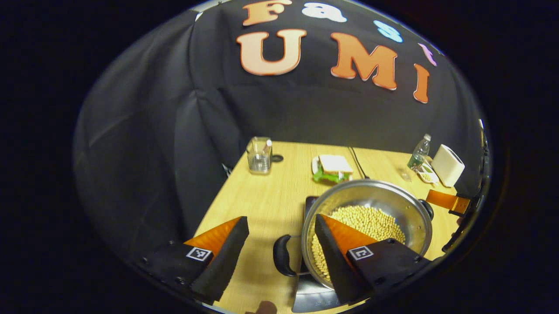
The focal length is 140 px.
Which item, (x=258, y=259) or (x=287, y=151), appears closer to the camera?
(x=258, y=259)

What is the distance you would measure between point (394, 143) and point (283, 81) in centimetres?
70.2

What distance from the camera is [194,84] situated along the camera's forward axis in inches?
21.15

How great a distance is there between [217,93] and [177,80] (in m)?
0.283

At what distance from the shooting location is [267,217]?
0.347 m

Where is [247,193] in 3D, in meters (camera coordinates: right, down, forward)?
(-0.104, 0.132, 0.428)

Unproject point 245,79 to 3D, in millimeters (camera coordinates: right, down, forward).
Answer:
(-149, -398, 508)

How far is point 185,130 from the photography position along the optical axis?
623mm

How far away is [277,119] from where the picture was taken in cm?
61.5

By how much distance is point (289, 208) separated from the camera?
0.383 metres

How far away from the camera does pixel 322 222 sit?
0.409 ft

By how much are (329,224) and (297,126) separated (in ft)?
1.852

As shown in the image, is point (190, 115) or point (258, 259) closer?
point (258, 259)

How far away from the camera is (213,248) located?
0.072 m

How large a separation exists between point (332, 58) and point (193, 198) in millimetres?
1115

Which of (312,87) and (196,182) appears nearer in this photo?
(312,87)

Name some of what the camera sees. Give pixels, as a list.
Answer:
- black induction cooktop [311,204]
- steel pot [395,203]

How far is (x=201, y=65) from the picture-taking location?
468 mm
